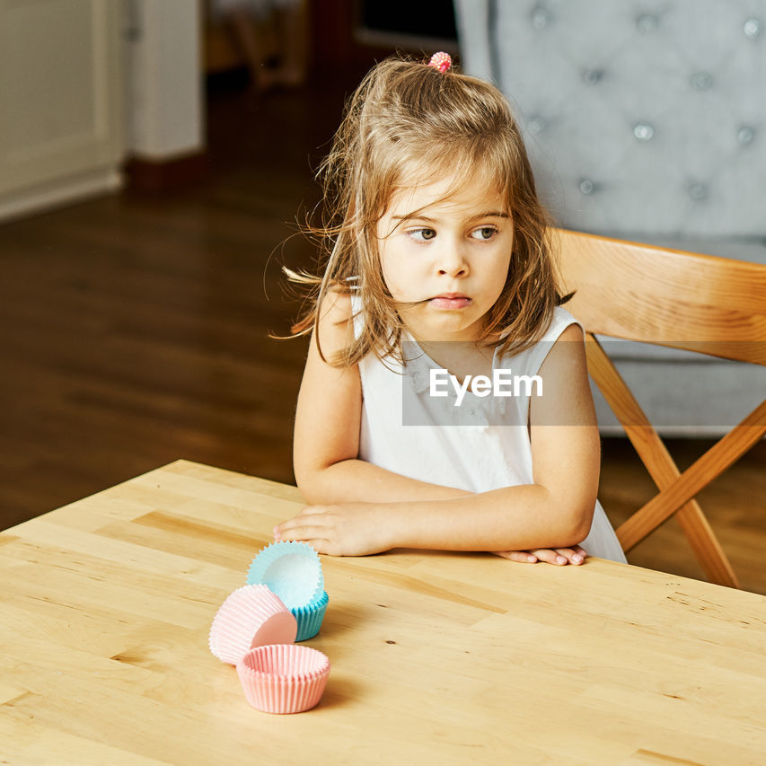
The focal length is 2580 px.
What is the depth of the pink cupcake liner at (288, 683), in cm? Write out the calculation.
Opposite edges: (235, 666), (330, 666)
Real size ≈ 7.9 cm
Size in the image = 330 - 235 = 95 px
Depth = focal length · real size / size in the image = 2580 · 7.9 / 95 = 214.5 cm
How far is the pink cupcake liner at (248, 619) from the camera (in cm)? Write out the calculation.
Opposite edges: (210, 628), (297, 628)
Real size ≈ 7.5 cm
Size in the image = 297 - 210 = 87 px
Depth = focal length · real size / size in the image = 2580 · 7.5 / 87 = 222.4 cm
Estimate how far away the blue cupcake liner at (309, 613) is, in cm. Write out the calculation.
Opposite edges: (325, 590), (296, 641)
Real size ≈ 5.1 cm
Size in the image = √((325 - 296)² + (641 - 590)²) = 59 px
Depth = focal length · real size / size in the image = 2580 · 5.1 / 59 = 223.0 cm
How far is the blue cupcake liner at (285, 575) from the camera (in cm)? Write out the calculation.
Opposite edges: (246, 578), (323, 578)
Real size ≈ 6.9 cm
Size in the image = 323 - 246 = 77 px
Depth = focal length · real size / size in the image = 2580 · 6.9 / 77 = 231.2 cm
